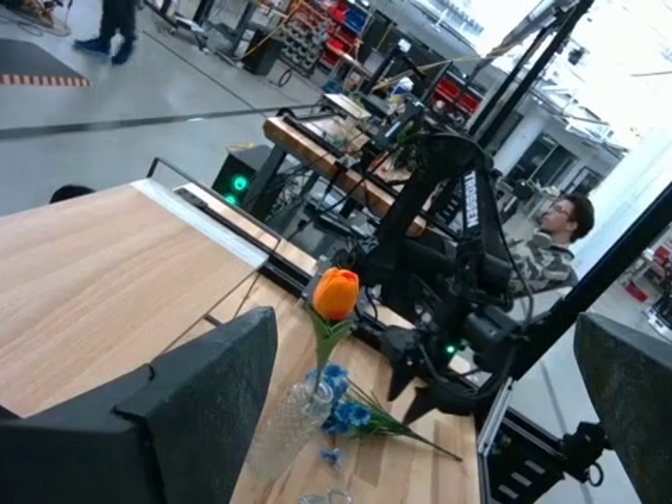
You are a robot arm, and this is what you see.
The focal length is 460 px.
- left or right: the orange tulip near (335, 300) position relative to gripper in the image?
[A] right
[B] left
- B
- Does the distance from the fingertips to the vase near (294, 424), in a straight line, come to more than 300 mm?
[A] Yes
[B] No
- A
- Choose down or up: on screen, which way is the orange tulip near (335, 300) from the vase near (294, 424)?
[A] down
[B] up
- B
